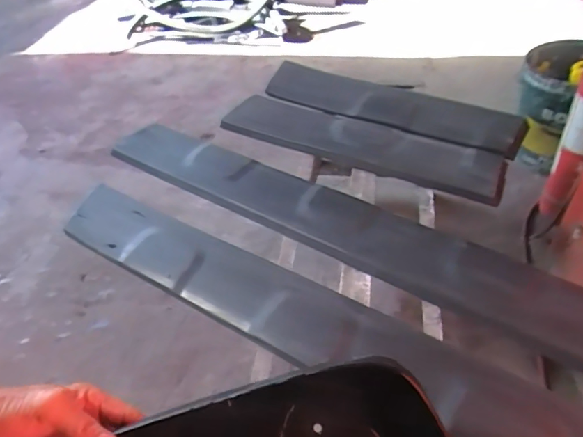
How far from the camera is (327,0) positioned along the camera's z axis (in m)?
2.426

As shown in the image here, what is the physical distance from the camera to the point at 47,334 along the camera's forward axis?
1.131 meters

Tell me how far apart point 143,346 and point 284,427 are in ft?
2.642

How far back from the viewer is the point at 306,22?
2471 millimetres

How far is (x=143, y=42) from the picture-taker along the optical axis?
7.751ft

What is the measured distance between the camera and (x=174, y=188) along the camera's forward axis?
4.733 feet

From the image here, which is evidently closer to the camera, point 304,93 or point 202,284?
point 202,284

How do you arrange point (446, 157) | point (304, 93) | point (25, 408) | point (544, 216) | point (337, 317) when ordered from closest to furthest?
point (25, 408)
point (337, 317)
point (446, 157)
point (304, 93)
point (544, 216)

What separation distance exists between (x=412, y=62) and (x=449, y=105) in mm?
1030

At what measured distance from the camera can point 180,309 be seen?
1134 millimetres

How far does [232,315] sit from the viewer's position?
70.4 cm

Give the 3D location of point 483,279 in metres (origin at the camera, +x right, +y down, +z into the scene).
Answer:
(0.298, 0.094, 0.722)

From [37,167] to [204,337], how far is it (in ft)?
3.203

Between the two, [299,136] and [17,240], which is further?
[17,240]

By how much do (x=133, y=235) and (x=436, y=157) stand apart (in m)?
0.594

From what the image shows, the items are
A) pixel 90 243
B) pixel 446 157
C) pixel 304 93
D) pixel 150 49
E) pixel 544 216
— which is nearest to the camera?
pixel 90 243

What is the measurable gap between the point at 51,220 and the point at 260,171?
2.669 feet

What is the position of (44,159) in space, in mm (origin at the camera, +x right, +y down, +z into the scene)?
(-868, -210, 1641)

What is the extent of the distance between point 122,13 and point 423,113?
6.279 ft

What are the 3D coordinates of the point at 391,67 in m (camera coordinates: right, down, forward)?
(0.418, -0.635, 1.956)

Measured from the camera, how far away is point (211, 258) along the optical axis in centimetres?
76.8

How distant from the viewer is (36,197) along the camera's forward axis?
1475mm

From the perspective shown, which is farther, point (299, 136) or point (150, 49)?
point (150, 49)
